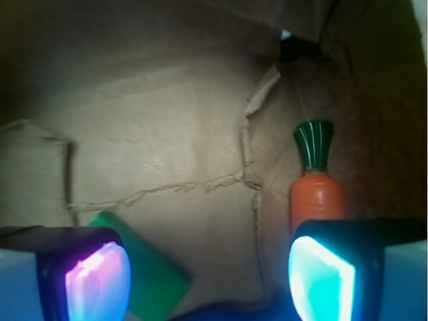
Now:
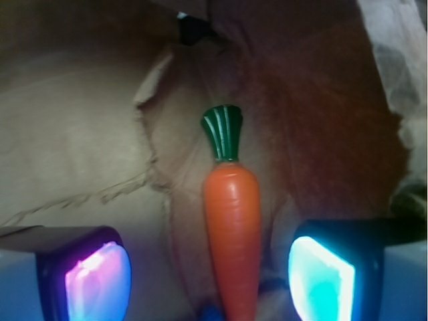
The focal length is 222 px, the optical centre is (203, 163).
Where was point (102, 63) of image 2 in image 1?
[214, 75]
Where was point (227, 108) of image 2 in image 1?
[321, 122]
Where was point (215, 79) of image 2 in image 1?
[309, 94]
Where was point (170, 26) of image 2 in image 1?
[272, 45]
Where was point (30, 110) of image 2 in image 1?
[156, 110]
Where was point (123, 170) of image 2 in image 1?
[224, 166]
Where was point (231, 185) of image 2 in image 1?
[319, 193]
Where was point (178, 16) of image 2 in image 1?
[281, 37]
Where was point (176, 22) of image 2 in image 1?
[278, 43]
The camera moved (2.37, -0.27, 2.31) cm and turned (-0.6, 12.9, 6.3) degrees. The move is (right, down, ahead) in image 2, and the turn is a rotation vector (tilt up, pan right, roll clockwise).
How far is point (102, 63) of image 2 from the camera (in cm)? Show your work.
Match in image 1: (214, 75)
Lens distortion: small
Without the rotation = (214, 75) rotated by (0.6, -12.9, -6.3) degrees = (153, 73)
Shift in x = 153 - 102 = 51 px
Pixels from centre = 153 - 203 = -50 px
Depth = (focal length × move right - pixels from centre × move ahead) / shift = (222 × 2.37 - (-50) × 2.31) / 51 = (526.14 - (-115.5)) / 51 = 641.64 / 51 = 12.6 cm
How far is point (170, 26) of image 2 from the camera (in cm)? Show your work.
Match in image 1: (272, 45)
Lens distortion: too large to triangulate
Estimated depth ≈ 12.5 cm
